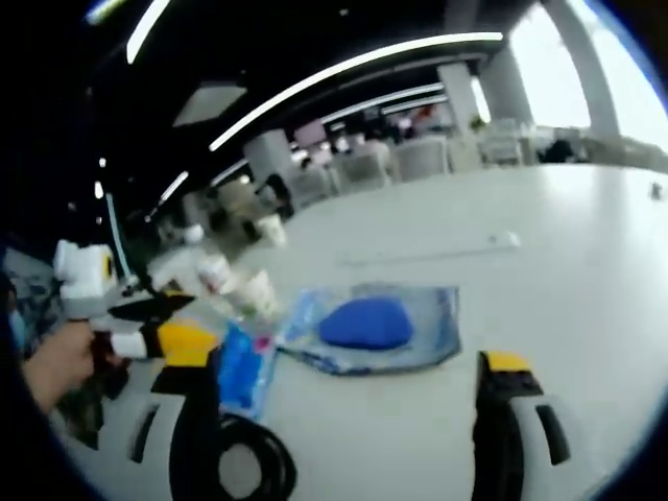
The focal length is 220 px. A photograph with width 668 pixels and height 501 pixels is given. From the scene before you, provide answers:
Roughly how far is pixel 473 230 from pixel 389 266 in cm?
17.5

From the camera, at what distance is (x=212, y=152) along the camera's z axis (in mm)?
4619

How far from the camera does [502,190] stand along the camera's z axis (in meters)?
0.475

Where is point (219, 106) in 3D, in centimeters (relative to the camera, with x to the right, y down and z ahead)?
(-192.8, -230.1, 247.9)

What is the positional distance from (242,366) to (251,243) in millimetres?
4324

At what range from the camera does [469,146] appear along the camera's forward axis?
2.251 m

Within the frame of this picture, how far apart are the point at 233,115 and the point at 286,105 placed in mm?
1630

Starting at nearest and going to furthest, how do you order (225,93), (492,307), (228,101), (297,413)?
(297,413) → (492,307) → (225,93) → (228,101)

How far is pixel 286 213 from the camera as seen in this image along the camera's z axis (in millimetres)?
2919

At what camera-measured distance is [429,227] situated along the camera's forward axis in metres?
0.430

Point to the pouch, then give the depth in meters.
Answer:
(381, 329), 0.225 meters

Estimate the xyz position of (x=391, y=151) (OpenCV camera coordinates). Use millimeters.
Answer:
(330, -706, 1382)

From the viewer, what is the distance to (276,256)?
58.0 cm

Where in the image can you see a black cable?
[251, 464]

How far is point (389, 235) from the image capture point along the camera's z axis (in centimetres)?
45.5

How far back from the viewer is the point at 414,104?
4.502m

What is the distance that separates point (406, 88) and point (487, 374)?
6.296m

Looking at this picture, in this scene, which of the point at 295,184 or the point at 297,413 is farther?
the point at 295,184

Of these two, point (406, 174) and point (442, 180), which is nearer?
point (442, 180)
